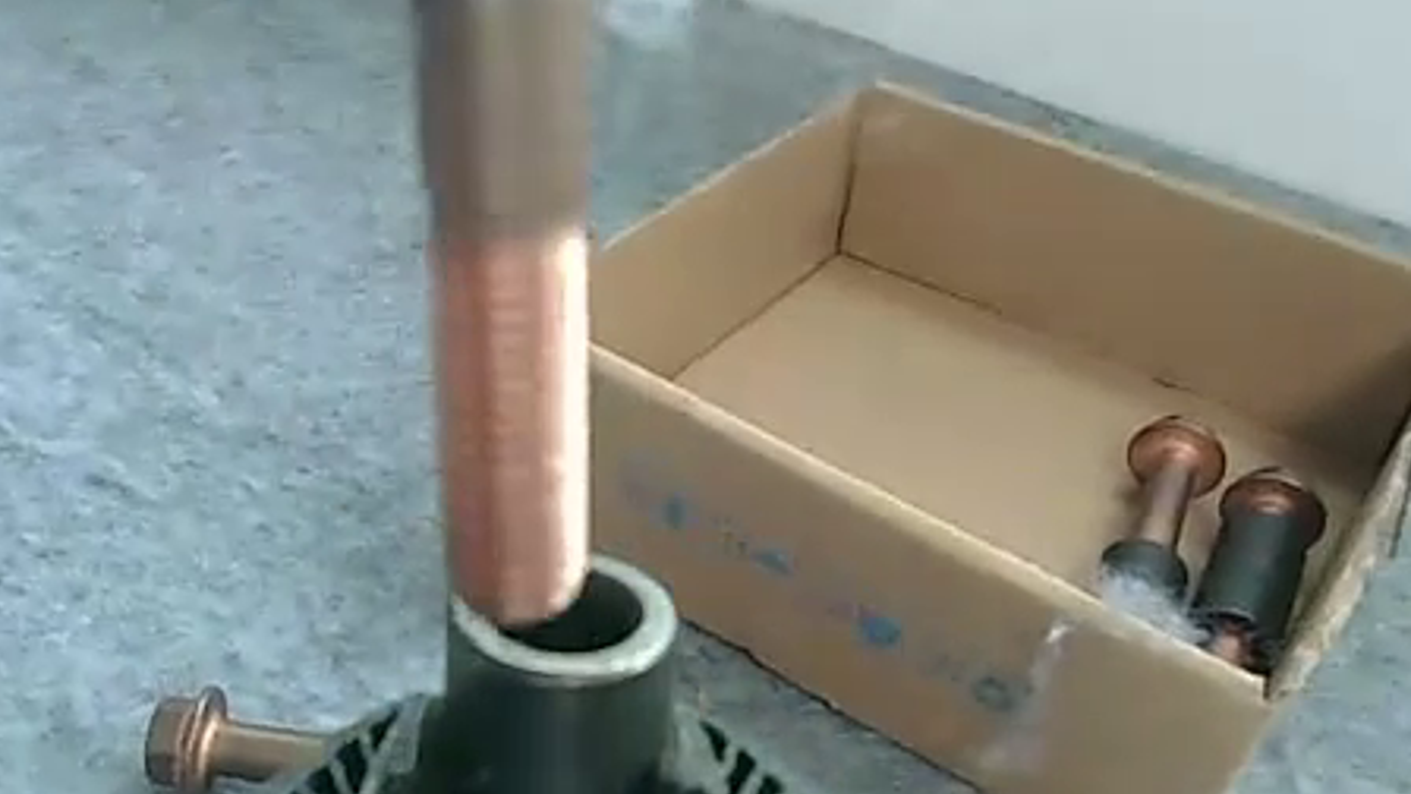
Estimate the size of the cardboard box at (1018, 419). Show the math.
True size ≈ 15.9 cm
Edge pixels: (658, 215), (1353, 610)
Size in the image = sqrt((1353 - 658)^2 + (610 - 215)^2) = 799 px
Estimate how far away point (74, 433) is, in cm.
32.4
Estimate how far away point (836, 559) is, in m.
0.245
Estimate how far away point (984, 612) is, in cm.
23.0
